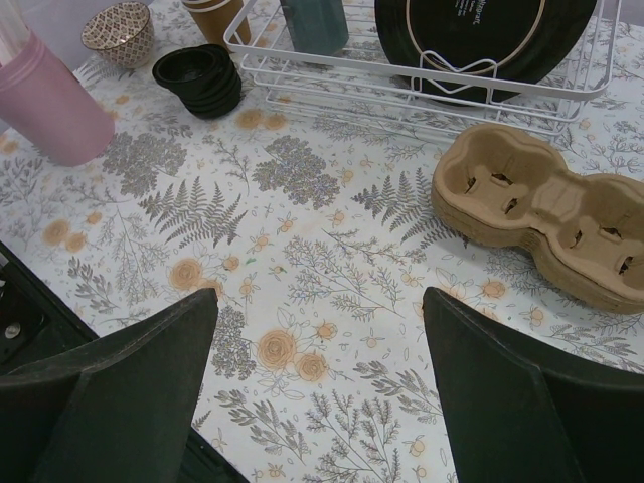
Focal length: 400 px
<question>What's the depth of pixel column 529, row 266 in this frame?</question>
<answer>approximately 0.396 metres</answer>
<question>Tell me the distance between the camera and pixel column 535, row 37.</question>
<answer>approximately 0.393 metres</answer>
<question>Report the depth value at pixel column 614, row 140.</question>
<answer>approximately 0.440 metres</answer>
<question>Quick one: pixel column 420, row 410 or pixel column 139, row 65, which is farther out from the camera?</question>
<answer>pixel column 139, row 65</answer>
<question>If you stretched a string from pixel column 614, row 140 straight to pixel column 535, row 37, how long would it be?</question>
<answer>approximately 0.153 metres</answer>
<question>Find the distance between pixel column 226, row 76 and the camera.</question>
<answer>approximately 0.526 metres</answer>
<question>What depth would a depth sensor at the camera report for pixel column 205, row 206?</question>
<answer>approximately 0.503 metres</answer>
